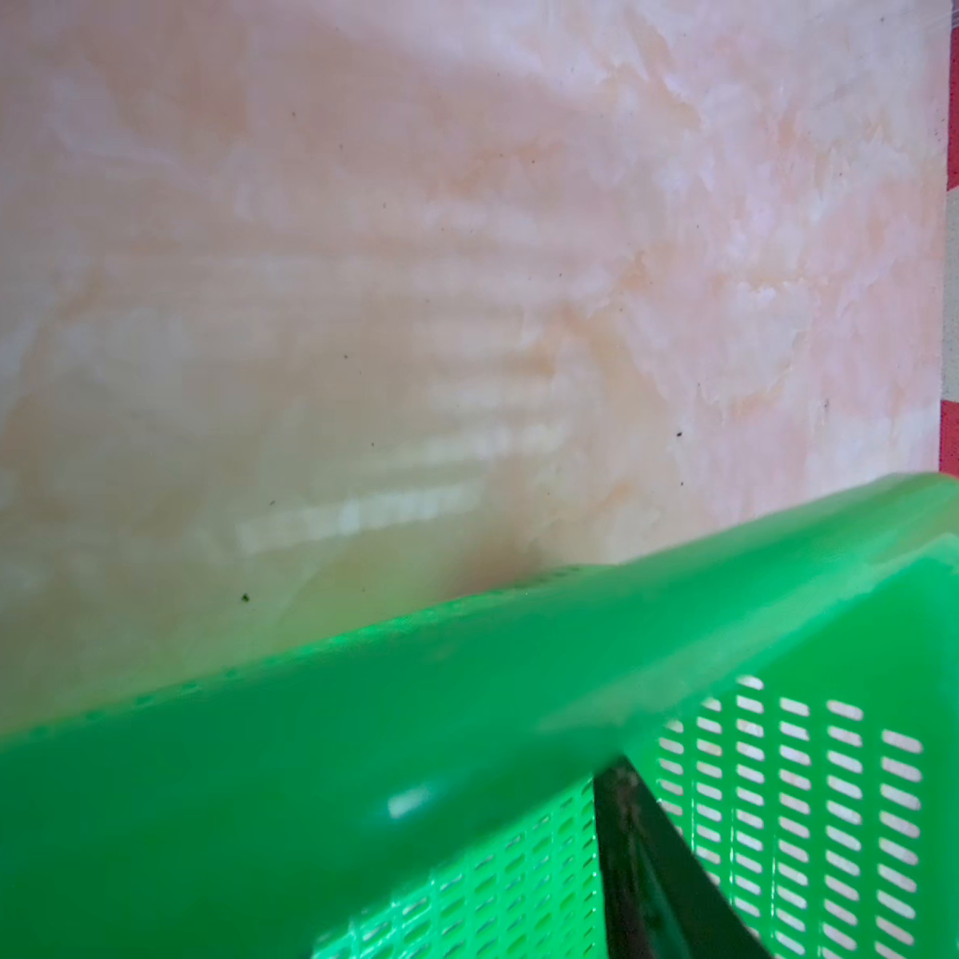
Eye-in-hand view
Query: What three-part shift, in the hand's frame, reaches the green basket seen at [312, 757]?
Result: left: 1.4 cm, up: 4.2 cm, back: 2.8 cm
